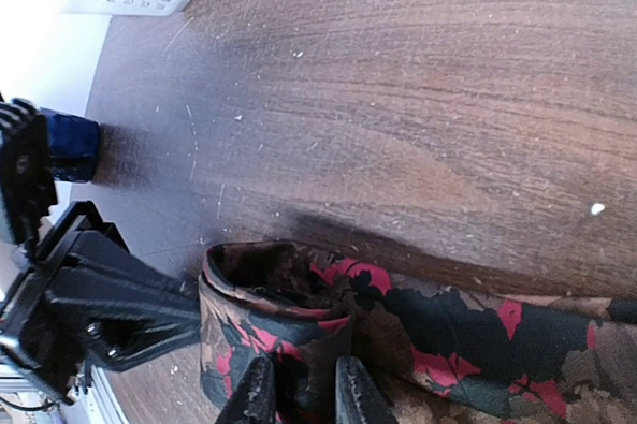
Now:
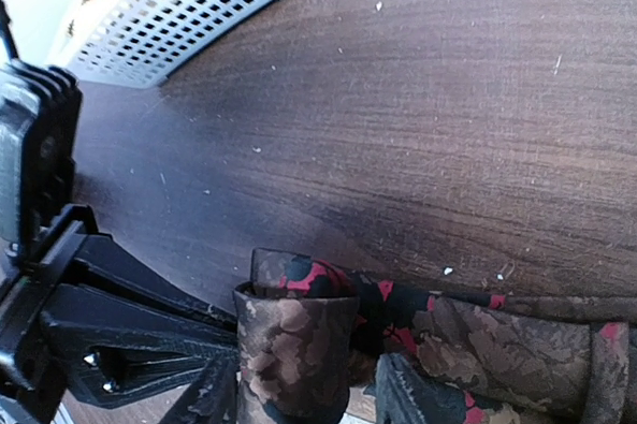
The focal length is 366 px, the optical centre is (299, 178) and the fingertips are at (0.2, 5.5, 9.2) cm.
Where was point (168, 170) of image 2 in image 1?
[194, 100]
